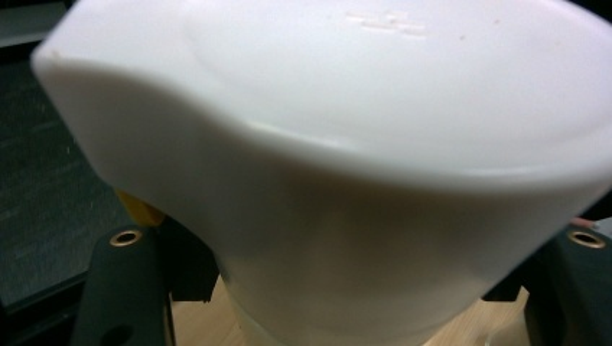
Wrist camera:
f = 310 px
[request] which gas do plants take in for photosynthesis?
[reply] Carbon dioxide
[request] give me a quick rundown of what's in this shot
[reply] A smooth white object with a rounded, faintly embossed top fills most of the view, very close to the camera. Black gripper parts sit on either side of it, with light wood below. The area on the left is dark grey, and a bit of yellow shows behind the white object.
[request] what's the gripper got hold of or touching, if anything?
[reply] A smooth white object sits between the black fingers, though the contact itself is hard to see.
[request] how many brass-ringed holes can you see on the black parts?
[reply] Two
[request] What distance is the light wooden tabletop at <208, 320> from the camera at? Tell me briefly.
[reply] Estimated at 0.271 metres.
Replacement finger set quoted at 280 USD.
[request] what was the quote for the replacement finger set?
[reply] 280 USD
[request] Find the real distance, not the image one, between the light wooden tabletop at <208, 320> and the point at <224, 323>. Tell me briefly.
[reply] Best guess: 0.014 metres.
